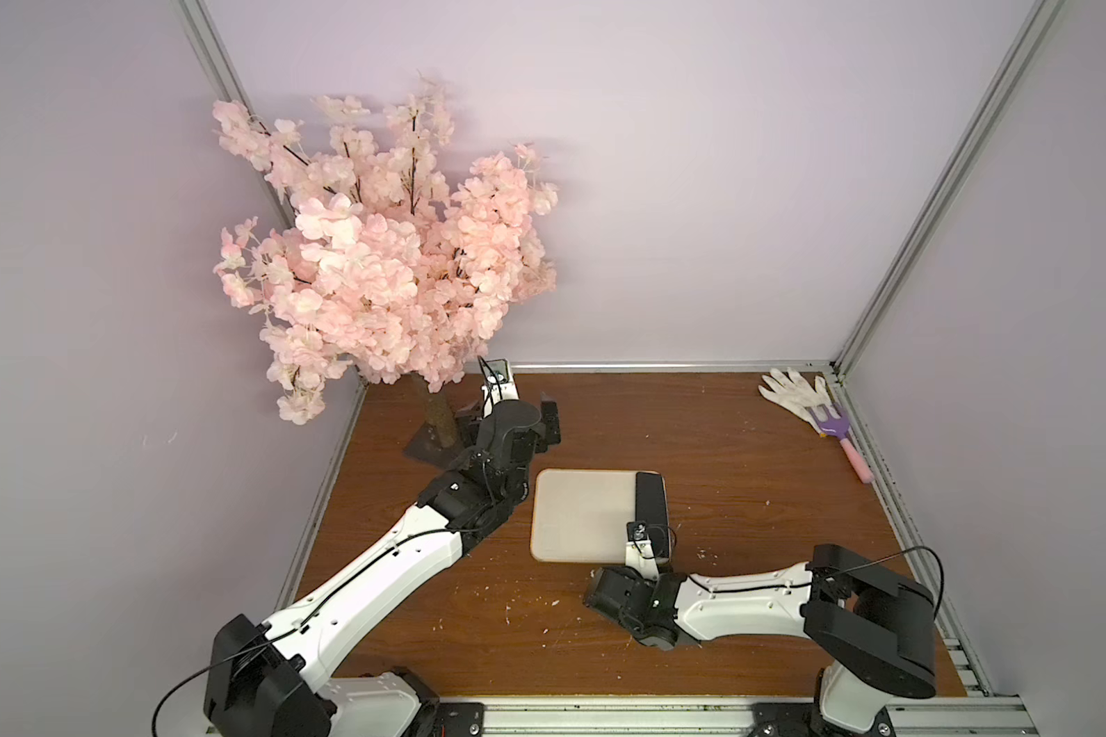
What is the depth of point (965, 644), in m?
0.871
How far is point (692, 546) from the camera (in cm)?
94.1
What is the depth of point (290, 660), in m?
0.407
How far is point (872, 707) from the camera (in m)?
0.564
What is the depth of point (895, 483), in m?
1.078
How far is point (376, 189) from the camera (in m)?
0.750
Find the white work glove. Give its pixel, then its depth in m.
(790, 393), 1.179 m
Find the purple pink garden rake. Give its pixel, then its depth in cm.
(837, 425), 111.1 cm
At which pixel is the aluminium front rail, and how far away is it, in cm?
(521, 729), 76.7 cm
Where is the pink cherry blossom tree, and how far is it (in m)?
(382, 246), 0.558 m
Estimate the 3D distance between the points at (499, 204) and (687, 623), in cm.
60.4
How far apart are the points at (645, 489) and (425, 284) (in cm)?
56.6
